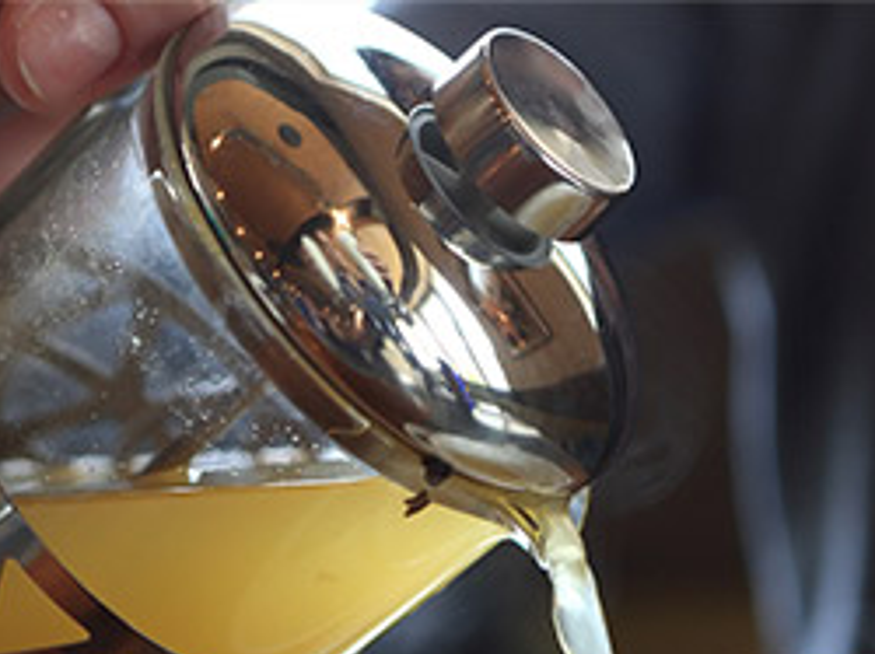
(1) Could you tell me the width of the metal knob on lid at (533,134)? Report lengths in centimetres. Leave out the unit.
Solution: 3.2
